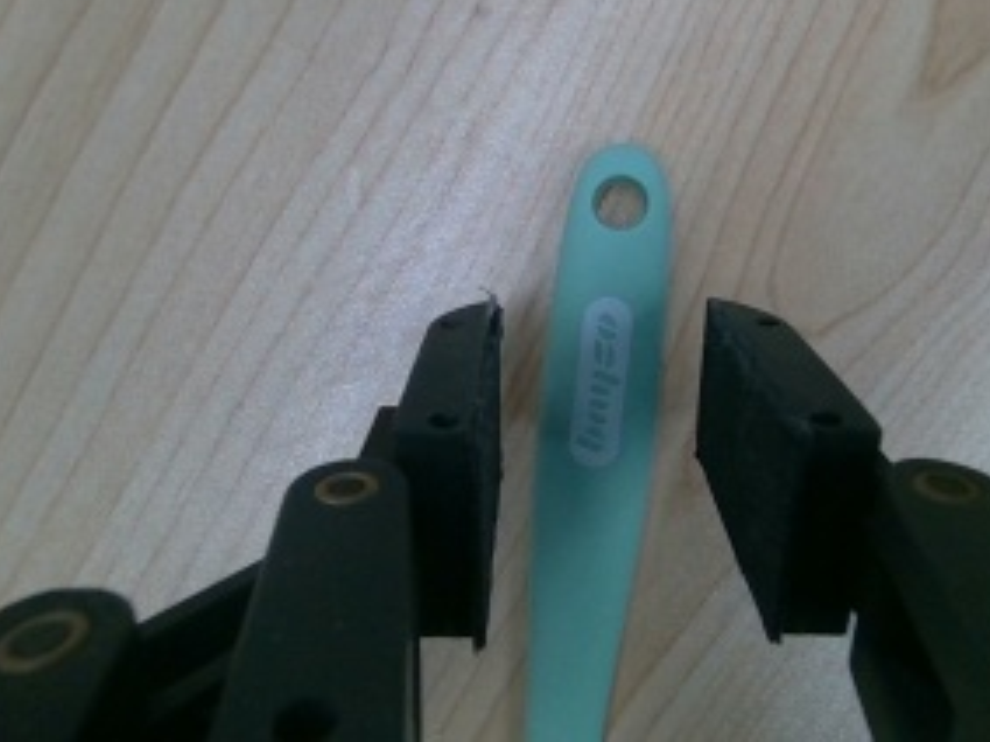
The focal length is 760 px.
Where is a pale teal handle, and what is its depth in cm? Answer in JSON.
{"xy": [599, 407], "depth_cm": 11.5}
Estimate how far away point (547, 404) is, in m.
0.116
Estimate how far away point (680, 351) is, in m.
0.118
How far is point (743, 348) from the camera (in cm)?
8.5
